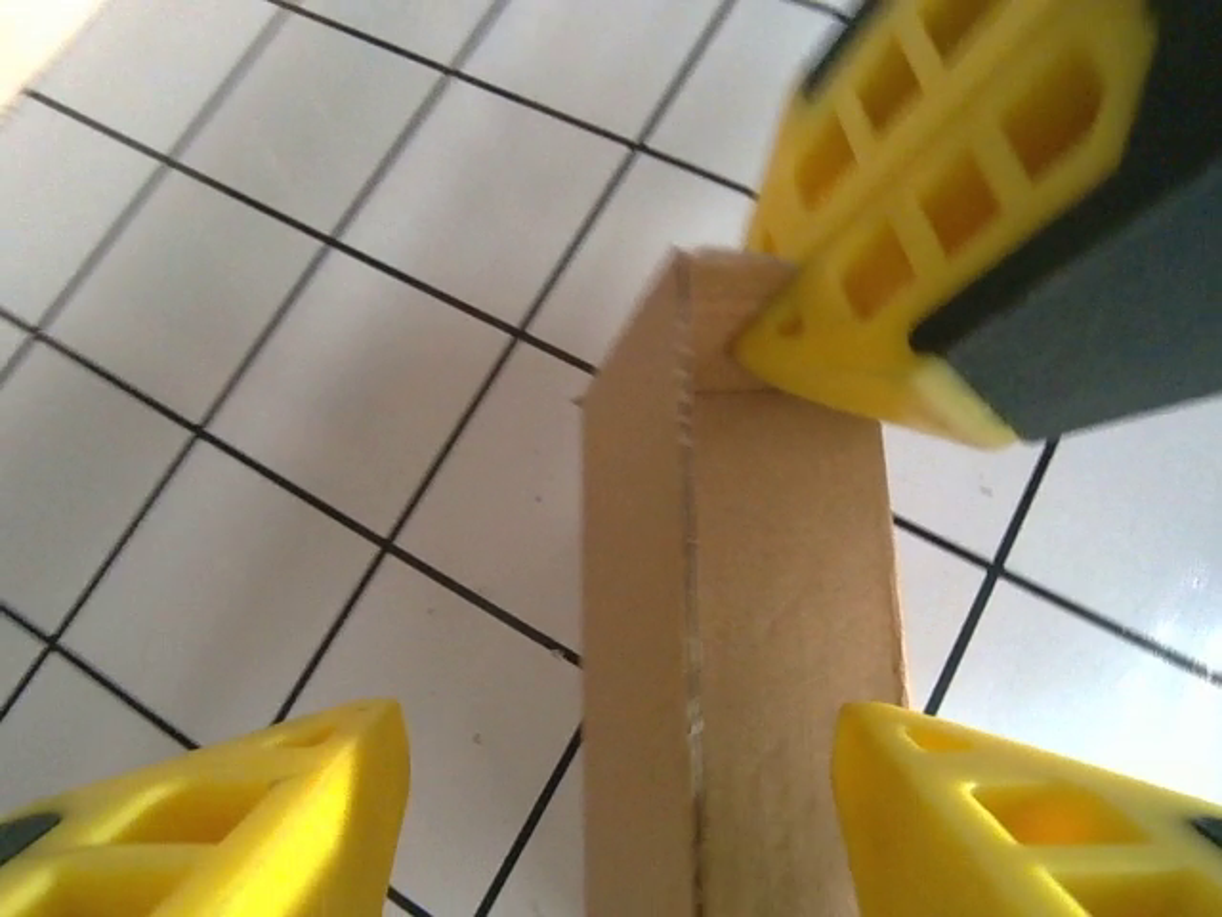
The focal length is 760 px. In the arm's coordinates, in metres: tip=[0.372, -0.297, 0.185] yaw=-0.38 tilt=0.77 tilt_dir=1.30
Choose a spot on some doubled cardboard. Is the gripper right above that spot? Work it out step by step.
Doubled cardboard: pixel (739, 564)
Going straight down, the gripper lands at: (666, 712)
Offset right in the image ≈ 0.018 m
Offset up in the image ≈ 0.025 m
Image right, in the arm's axes = (cos(yaw), sin(yaw)) = (cos(-0.38), sin(-0.38)) = (0.929, -0.371)
Image up, in the arm's axes = (-sin(yaw), cos(yaw)) = (0.371, 0.929)
Move = offset right · image right + offset up · image up = 0.018 · (0.929, -0.371) + 0.025 · (0.371, 0.929) = (0.026, 0.017) m
New position = tip + move = (0.372, -0.297) + (0.026, 0.017) = (0.398, -0.280) m
Length of the move = √(0.026² + 0.017²) = 0.031 m
Lined up (within 0.02 m)? 0.031 ≥ 0.02, so no
